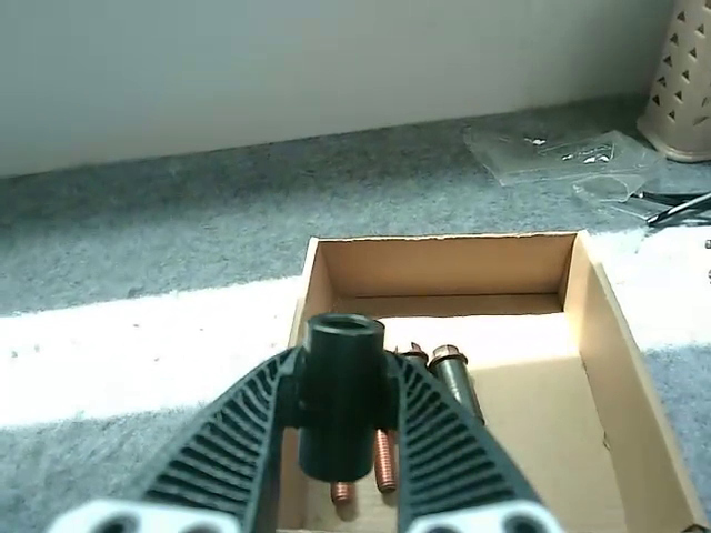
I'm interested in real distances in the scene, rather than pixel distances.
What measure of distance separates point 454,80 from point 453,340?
10.44 inches

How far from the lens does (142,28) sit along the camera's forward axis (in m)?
0.388

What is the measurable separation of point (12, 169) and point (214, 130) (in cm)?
18.7

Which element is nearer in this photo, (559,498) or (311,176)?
(559,498)

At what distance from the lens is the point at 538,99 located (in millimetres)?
471

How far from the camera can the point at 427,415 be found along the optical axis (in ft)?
0.325

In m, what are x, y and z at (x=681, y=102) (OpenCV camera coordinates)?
(0.239, -0.125, 0.383)

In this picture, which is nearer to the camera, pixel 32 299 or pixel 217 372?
pixel 217 372

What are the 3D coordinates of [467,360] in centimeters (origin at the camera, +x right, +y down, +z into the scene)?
(5.2, 4.9, 26.5)

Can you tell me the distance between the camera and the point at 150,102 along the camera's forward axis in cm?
42.8

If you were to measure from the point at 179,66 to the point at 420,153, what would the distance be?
8.32 inches

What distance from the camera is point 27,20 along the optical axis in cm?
37.3

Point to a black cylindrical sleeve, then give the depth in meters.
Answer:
[342,401], 0.117 meters

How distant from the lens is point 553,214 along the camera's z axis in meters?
0.363

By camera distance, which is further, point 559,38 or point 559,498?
point 559,38

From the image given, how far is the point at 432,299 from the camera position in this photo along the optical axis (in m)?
0.310

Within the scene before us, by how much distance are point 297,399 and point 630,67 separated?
476 millimetres

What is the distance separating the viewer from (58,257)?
1.206ft
